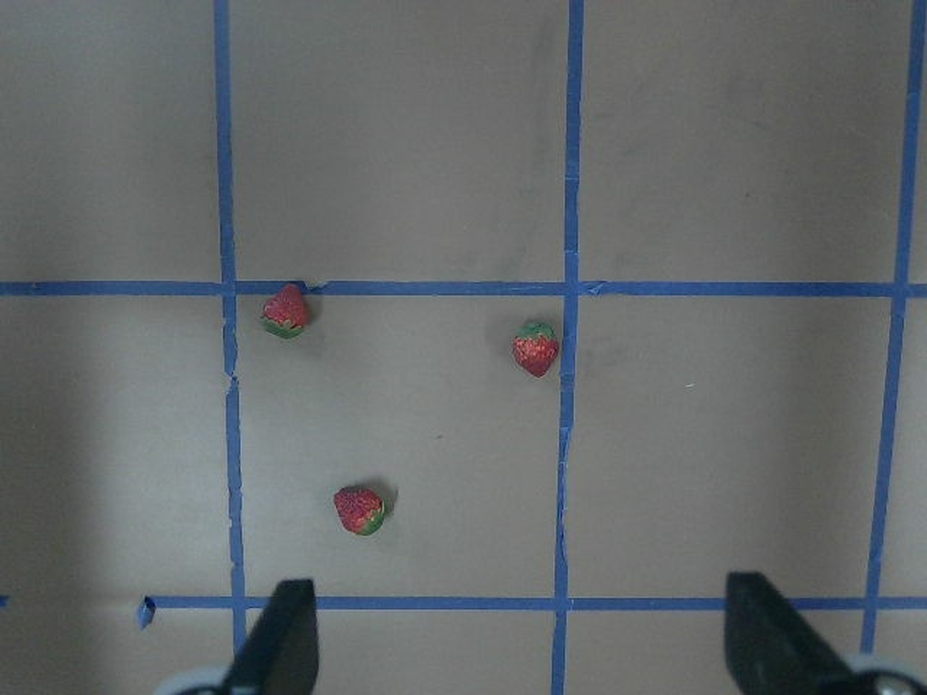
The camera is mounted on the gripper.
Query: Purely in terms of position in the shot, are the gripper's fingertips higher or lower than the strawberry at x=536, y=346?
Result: lower
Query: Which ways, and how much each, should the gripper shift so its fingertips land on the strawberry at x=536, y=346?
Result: right: 0.032 m, up: 0.029 m, forward: 0.296 m
